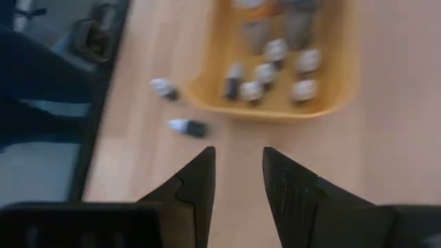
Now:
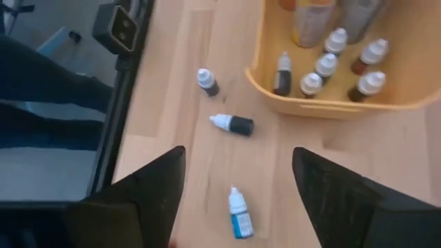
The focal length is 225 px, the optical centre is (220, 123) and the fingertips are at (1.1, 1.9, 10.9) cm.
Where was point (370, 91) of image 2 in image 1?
[302, 98]
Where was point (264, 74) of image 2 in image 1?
[217, 81]
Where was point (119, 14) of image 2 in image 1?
[92, 28]
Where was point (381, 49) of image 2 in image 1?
[313, 58]
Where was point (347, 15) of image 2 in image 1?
[285, 26]
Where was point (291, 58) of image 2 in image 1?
[242, 66]
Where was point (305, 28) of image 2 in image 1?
[243, 40]
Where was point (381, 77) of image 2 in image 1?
[311, 85]
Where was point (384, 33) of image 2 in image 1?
[323, 40]
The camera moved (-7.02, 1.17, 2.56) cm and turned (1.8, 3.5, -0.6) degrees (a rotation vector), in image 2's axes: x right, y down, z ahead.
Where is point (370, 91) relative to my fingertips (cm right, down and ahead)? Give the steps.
In image 1: (302, 98)
Lens distortion: small
Corrected for the turn = (302, 98) rotated by (-1.8, -3.5, 0.6) degrees = (287, 106)
Shift in x = 287 − 370 = -83 px
Pixels from centre = 287 − 220 = 67 px
Depth = (focal length × move right − pixels from centre × move ahead) / shift = (225 × (-7.02) − 67 × 2.56) / (-83) = (-1579.5 − 171.52) / (-83) = -1751.02 / (-83) = 21.1 cm
Right of the camera ≈ 14.3 cm
Down from the camera ≈ -3.1 cm
Offset = (right, down, depth) − fingertips = (14.3, -3.1, 21.1) − (1.1, 1.9, 10.9) = (13.2, -5.0, 10.2) cm
Would the fingertips close on that exact spot? no
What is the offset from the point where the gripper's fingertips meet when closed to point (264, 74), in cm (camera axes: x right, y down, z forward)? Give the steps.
In image 1: (217, 81)
Lens distortion: small
Corrected for the turn = (217, 81) rotated by (-1.8, -3.5, 0.6) degrees = (204, 88)
Shift in x = 204 − 264 = -60 px
Pixels from centre = 204 − 220 = -16 px
Depth = (focal length × move right − pixels from centre × move ahead) / shift = (225 × (-7.02) − (-16) × 2.56) / (-60) = (-1579.5 − (-40.96)) / (-60) = -1538.54 / (-60) = 25.6 cm
Right of the camera = (x − centre x) × depth / focal length = (264 − 220) × 25.6 / 225 = 5.0 cm
Down from the camera = (y − centre y) × depth / focal length = (74 − 123) × 25.6 / 225 = -5.6 cm
Offset = (right, down, depth) − fingertips = (5.0, -5.6, 25.6) − (1.1, 1.9, 10.9) = (3.9, -7.5, 14.7) cm
Would the fingertips close on that exact spot? no
